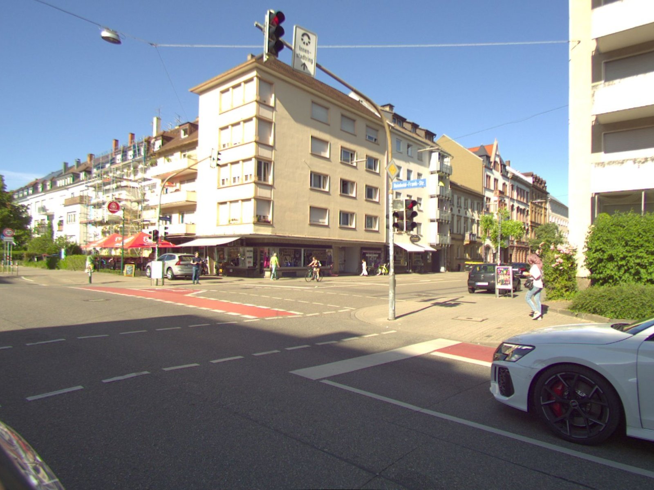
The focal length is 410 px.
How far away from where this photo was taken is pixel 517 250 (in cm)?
7179

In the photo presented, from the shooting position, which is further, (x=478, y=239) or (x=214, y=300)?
(x=478, y=239)

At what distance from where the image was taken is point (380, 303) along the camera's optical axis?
14.9 m

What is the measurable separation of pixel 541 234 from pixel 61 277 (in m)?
68.3

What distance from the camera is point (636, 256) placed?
11.1 meters

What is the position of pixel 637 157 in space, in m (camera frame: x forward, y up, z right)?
(14.77, 3.18, 11.55)

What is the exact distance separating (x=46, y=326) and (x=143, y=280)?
20306mm

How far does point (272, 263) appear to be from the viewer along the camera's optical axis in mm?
27704

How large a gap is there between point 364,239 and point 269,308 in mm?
25638

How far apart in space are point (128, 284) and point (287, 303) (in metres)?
14.0

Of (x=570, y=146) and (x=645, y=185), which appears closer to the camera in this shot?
(x=645, y=185)

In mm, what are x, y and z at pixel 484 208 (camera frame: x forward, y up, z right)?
(60222, 5286, 23579)

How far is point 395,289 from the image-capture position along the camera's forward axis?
21.9 m

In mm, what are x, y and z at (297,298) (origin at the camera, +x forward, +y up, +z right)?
(16129, -2057, -1140)

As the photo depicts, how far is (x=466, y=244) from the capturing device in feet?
177

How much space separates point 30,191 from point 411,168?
68134mm

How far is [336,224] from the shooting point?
34.7 metres

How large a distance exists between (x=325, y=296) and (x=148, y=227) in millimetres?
31139

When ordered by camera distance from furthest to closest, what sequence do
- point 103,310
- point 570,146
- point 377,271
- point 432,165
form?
point 432,165
point 377,271
point 570,146
point 103,310

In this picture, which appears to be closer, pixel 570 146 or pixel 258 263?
pixel 570 146

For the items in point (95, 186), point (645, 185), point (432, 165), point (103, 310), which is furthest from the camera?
point (95, 186)

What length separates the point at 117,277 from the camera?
28597 millimetres

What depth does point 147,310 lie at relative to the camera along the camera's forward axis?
11.7 m
